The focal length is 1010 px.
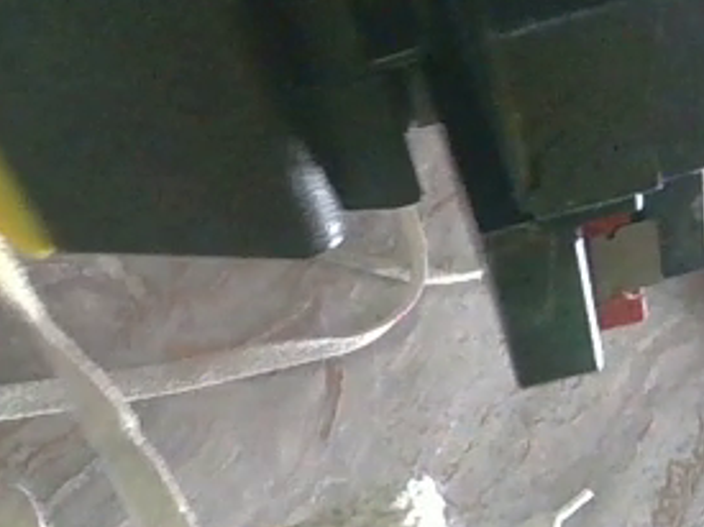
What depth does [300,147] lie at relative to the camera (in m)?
0.117

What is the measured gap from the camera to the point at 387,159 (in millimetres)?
122

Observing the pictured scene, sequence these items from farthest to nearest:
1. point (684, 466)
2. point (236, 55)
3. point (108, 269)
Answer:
point (684, 466) > point (108, 269) > point (236, 55)

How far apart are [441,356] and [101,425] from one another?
0.359 ft

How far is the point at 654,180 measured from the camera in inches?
3.52

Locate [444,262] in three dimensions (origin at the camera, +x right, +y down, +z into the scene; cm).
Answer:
(2.8, -0.1, 32.5)

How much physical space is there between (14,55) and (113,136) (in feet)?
0.047

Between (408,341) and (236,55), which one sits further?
(408,341)

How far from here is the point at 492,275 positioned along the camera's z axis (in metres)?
0.100

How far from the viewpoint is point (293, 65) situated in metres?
0.112

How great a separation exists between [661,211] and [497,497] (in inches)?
8.37

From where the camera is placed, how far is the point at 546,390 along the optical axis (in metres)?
0.325

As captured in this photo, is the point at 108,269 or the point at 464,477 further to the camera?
the point at 464,477

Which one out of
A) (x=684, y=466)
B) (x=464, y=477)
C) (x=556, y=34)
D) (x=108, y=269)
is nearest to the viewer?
(x=556, y=34)

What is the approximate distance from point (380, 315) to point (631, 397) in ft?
0.311

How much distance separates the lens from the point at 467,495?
0.294 meters

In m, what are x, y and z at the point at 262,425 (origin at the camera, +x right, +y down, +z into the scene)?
(-0.024, 0.043, 0.270)

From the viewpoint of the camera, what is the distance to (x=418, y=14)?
0.356ft

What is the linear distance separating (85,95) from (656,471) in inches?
10.71

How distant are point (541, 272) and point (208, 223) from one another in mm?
41

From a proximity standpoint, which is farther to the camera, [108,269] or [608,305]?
[108,269]

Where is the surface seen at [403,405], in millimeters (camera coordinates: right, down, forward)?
(14, 41, 296)

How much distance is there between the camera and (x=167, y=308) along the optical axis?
0.270 meters
